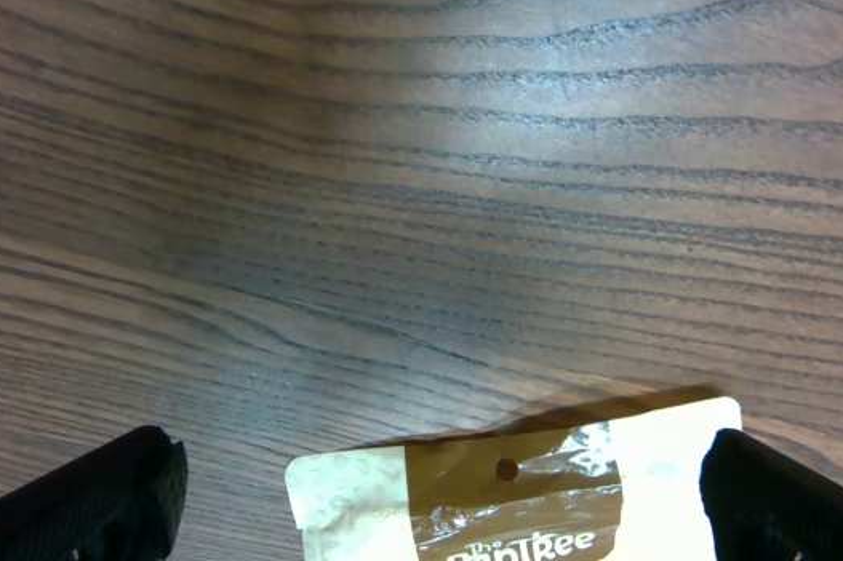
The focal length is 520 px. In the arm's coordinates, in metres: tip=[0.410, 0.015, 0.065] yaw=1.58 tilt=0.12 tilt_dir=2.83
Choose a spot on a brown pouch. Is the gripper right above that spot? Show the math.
Brown pouch: pixel (581, 494)
Spot straight below the gripper: (413, 306)
Offset right in the image ≈ 0.056 m
Offset up in the image ≈ -0.062 m
Image right, in the arm's axes = (cos(yaw), sin(yaw)) = (cos(1.58), sin(1.58)) = (-0.009, 1.000)
Image up, in the arm's axes = (-sin(yaw), cos(yaw)) = (-1.000, -0.009)
Move = offset right · image right + offset up · image up = 0.056 · (-0.009, 1.000) + (-0.062) · (-1.000, -0.009) = (0.061, 0.057) m
New position = tip + move = (0.410, 0.015) + (0.061, 0.057) = (0.471, 0.072) m
Distance to move = √(0.061² + 0.057²) = 0.083 m
Lined up (within 0.02 m)? 0.083 ≥ 0.02, so no
